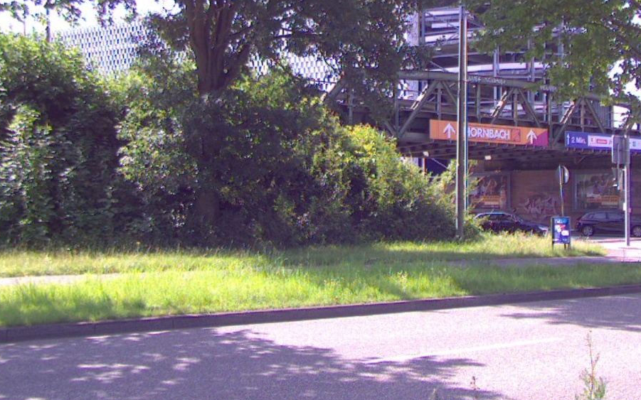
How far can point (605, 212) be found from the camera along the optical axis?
40588mm

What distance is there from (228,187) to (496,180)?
3399 centimetres

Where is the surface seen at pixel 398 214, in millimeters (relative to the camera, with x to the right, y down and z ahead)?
(2859, 498, 25857)

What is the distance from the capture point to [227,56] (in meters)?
22.3

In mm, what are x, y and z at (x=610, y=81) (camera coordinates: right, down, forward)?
(8521, -3349, 20500)

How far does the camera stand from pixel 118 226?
2123 cm

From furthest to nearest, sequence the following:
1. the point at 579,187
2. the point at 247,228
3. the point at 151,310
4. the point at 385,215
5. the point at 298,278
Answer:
the point at 579,187
the point at 385,215
the point at 247,228
the point at 298,278
the point at 151,310

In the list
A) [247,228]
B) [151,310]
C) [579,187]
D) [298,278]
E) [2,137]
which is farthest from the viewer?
[579,187]

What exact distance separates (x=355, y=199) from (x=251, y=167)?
20.6 feet

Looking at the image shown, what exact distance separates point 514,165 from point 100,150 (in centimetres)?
3679

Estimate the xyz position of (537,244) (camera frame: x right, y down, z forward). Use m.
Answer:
(7.21, 1.43, 23.28)

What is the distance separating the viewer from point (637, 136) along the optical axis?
153 feet

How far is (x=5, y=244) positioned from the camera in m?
18.9

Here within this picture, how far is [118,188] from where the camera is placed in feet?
75.7

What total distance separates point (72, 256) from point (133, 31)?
24.8 feet

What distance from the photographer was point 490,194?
174 ft

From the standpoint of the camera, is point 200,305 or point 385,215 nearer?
point 200,305

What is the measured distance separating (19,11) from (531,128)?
1420 inches

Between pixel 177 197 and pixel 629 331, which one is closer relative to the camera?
pixel 629 331

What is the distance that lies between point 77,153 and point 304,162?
871cm

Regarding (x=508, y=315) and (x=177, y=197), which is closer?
(x=508, y=315)

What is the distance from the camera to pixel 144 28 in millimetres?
18201

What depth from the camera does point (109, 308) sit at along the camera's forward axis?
9.05 m
